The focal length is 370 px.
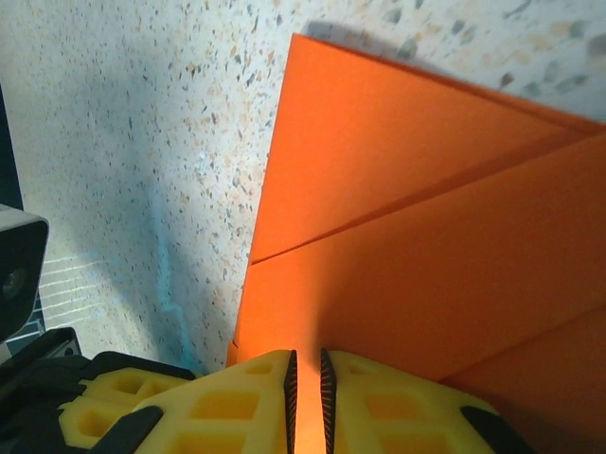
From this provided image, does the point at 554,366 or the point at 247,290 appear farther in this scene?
the point at 247,290

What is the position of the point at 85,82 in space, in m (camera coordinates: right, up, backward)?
(-0.122, 0.083, -0.204)

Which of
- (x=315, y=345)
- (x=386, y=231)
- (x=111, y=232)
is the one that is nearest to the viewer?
(x=386, y=231)

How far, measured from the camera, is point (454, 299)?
6.6 centimetres

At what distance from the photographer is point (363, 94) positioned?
0.235 feet

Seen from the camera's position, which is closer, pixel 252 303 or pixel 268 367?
pixel 268 367

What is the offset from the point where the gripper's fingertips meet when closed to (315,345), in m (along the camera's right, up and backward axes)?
(0.002, 0.005, -0.003)

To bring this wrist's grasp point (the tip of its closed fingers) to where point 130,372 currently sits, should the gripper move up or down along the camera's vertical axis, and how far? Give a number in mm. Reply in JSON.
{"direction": "down", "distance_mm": 19}

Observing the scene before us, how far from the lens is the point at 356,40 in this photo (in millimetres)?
75

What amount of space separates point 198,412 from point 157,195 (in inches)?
4.47

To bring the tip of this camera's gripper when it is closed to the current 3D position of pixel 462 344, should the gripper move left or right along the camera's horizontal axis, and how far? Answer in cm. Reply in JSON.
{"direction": "right", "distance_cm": 2.7}

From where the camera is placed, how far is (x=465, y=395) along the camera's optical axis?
66 mm

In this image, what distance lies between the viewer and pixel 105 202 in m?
0.215

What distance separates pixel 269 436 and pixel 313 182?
0.052 metres

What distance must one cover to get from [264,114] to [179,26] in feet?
0.177

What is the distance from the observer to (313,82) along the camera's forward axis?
0.080 meters

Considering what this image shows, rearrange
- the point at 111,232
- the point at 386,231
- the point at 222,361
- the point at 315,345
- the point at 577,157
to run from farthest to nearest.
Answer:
the point at 111,232 > the point at 222,361 > the point at 315,345 > the point at 386,231 > the point at 577,157

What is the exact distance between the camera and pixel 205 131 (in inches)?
4.81

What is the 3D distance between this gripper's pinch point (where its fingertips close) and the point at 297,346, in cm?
1.0

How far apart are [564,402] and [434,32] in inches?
2.52

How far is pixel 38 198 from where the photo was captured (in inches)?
14.84

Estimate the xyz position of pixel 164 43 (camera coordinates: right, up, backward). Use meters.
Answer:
(-0.050, 0.068, -0.132)

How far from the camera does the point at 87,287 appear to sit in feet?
0.941

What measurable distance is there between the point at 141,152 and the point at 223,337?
0.295ft

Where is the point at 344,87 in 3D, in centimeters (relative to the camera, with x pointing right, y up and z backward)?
(0.8, 2.9, -7.4)

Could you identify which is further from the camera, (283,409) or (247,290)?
(247,290)

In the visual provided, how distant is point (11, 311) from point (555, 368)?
149mm
